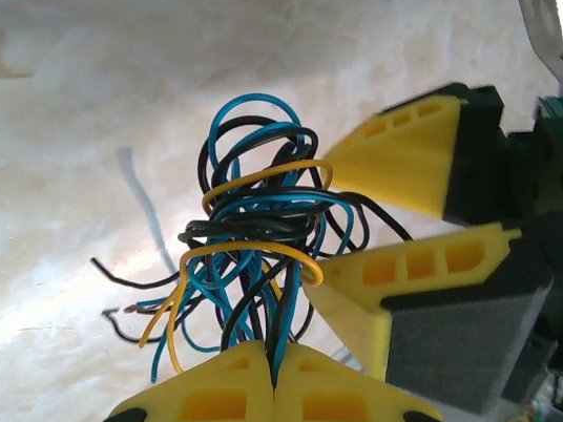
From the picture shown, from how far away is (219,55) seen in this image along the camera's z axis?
226 millimetres

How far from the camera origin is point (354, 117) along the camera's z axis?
0.998 ft

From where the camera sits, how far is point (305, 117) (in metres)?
0.274

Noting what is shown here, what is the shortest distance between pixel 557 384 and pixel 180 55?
3.370ft

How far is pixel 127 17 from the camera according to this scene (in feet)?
0.632

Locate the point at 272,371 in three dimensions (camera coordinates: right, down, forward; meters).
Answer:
(-0.002, 0.030, 0.077)

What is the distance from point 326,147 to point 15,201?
0.631 ft

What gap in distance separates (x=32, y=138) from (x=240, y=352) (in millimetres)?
151

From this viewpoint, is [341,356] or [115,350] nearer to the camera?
[115,350]

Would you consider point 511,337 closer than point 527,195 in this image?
Yes

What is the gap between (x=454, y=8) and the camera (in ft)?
1.154

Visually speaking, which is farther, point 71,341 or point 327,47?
point 327,47

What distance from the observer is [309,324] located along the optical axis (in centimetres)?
32.1

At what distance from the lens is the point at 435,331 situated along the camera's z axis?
0.105 m

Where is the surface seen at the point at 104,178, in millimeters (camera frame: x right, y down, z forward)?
(-88, -16, 202)

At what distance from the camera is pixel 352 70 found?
292 millimetres

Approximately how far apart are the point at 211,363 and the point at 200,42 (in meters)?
0.185

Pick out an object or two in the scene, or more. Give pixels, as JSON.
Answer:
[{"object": "cables", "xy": [257, 223]}]
